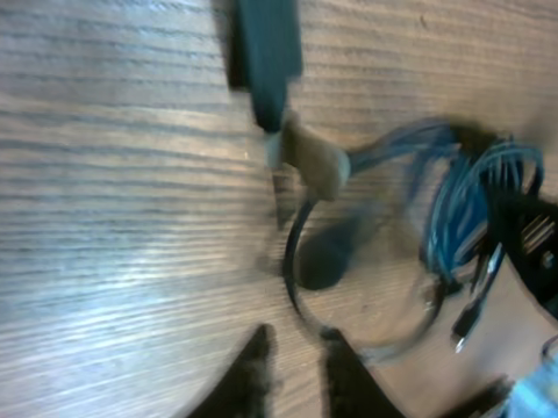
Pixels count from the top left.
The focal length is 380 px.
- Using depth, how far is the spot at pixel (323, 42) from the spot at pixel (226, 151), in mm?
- 59 millimeters
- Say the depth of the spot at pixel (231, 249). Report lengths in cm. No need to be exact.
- 18 centimeters
